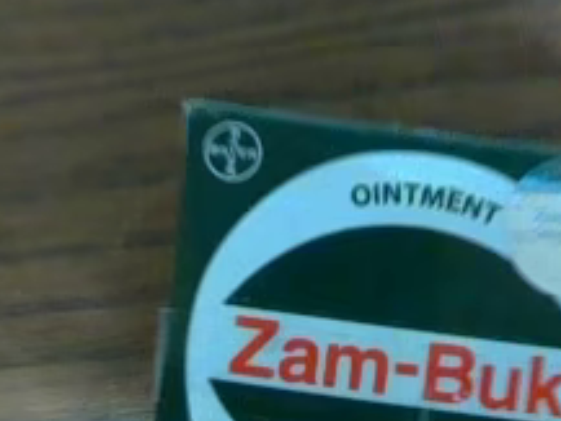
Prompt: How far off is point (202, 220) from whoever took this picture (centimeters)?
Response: Depth: 10.9 centimeters.

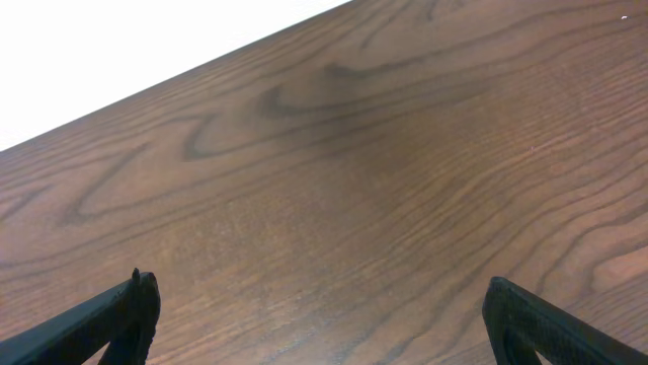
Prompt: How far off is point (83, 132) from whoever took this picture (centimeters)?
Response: Depth: 35.4 centimeters.

